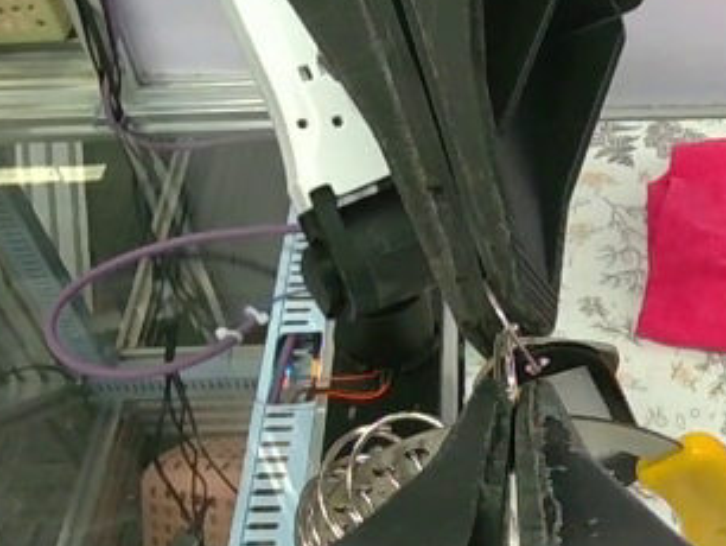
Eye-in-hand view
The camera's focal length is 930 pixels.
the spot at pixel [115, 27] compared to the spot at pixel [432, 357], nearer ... The spot at pixel [432, 357]
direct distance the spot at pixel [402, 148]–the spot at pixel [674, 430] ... 0.452 m
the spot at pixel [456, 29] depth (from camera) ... 0.151 m
